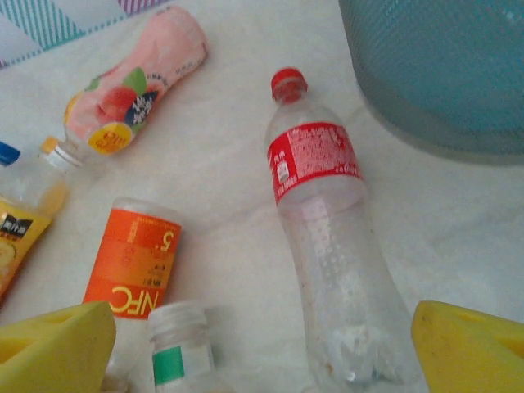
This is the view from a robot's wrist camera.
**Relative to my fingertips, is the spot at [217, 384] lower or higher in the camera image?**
Lower.

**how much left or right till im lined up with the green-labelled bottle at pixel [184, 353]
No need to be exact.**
0.05m to the left.

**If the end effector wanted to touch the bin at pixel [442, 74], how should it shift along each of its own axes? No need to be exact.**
0.10m to the right, then 0.06m up, then 0.12m forward.

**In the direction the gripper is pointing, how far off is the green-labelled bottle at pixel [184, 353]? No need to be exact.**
0.07m.

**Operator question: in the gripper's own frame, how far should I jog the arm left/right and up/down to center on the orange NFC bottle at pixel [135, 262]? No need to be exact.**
0.09m to the left, then 0.07m down.

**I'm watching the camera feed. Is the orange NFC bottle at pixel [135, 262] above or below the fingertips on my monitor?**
Above.

